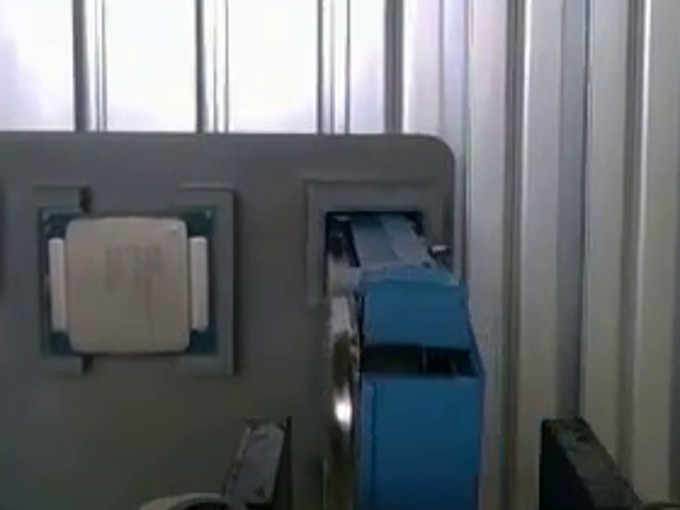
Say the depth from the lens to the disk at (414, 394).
roughly 6.4 inches
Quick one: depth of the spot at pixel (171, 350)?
roughly 11.9 inches
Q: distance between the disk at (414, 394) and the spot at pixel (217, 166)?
roughly 6.3 inches
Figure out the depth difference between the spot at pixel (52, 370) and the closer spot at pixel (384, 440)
roughly 5.8 inches
